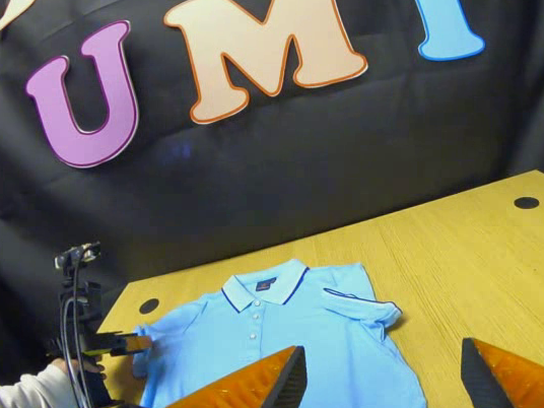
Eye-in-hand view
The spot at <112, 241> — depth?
The depth of the spot at <112, 241> is 714 mm.
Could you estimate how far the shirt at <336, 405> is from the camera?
Along the camera's viewing axis, the shirt at <336, 405> is 276 mm out.
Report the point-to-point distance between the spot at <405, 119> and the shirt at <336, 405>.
The estimated distance from the shirt at <336, 405> to the spot at <405, 119> is 600 mm.
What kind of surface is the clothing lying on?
It is lying on a light wooden tabletop.
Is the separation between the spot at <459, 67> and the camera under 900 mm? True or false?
True.
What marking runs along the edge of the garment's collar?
Dark and white stripes
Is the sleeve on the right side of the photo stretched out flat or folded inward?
Folded inward
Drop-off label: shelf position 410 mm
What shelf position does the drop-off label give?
The label gives a shelf position of 410 mm.
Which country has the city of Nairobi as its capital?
Nairobi is the capital of Kenya.
